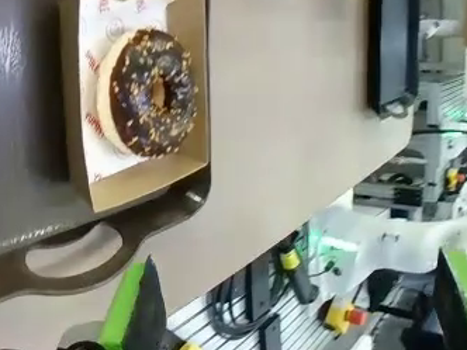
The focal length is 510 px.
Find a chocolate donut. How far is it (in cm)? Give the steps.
Location: (148, 87)
Endpoints: (146, 30), (146, 156)
Apparent size = 156 − 30 = 126 px
Actual size ≈ 8.9 cm
Depth = focal length × actual size ÷ apparent size = 510 × 8.9 ÷ 126 = 36.0 cm
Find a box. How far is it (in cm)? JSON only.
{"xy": [128, 186], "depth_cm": 35.0}
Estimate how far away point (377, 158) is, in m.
0.948
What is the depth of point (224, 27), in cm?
48.5
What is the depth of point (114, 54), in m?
0.328
